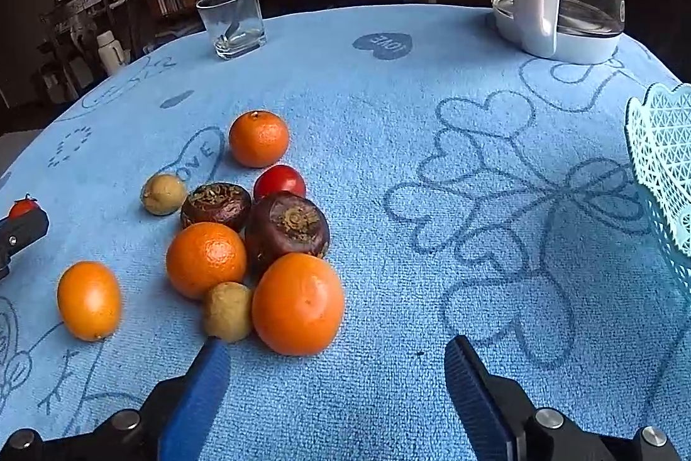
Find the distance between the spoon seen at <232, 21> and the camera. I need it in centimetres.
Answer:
Estimated at 37.8 cm.
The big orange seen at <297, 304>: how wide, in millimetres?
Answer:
I'd put it at 37 mm.
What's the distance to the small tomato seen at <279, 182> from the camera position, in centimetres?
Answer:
20.5 cm from the camera.
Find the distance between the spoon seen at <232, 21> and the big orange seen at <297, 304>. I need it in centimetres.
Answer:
About 37.5 cm.
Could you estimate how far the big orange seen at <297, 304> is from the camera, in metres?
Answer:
It's roughly 0.144 m from the lens.
